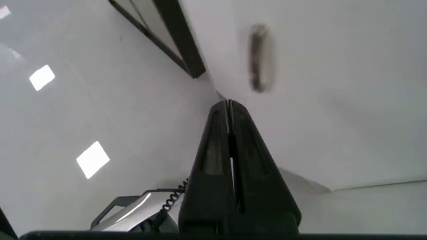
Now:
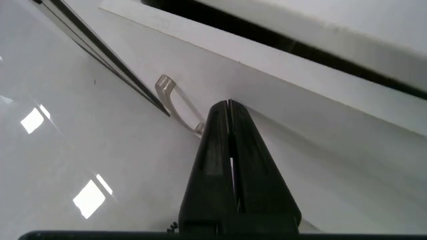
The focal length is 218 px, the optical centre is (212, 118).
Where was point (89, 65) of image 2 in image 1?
[114, 21]
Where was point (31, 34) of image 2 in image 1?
out of view
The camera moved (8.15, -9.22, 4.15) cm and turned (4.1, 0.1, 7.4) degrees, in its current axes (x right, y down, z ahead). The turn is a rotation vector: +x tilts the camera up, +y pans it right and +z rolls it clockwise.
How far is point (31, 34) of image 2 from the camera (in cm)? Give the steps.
Same point in image 1: out of view, so can't triangulate
Estimated depth ≈ 148.5 cm
